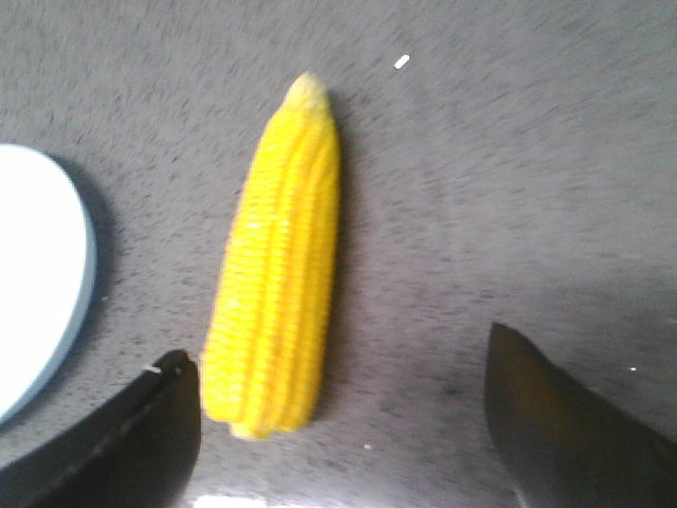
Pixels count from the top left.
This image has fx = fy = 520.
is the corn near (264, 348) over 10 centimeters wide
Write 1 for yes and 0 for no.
0
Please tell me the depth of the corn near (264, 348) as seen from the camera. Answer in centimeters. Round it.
About 21 centimeters
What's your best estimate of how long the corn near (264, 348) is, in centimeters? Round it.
About 18 centimeters
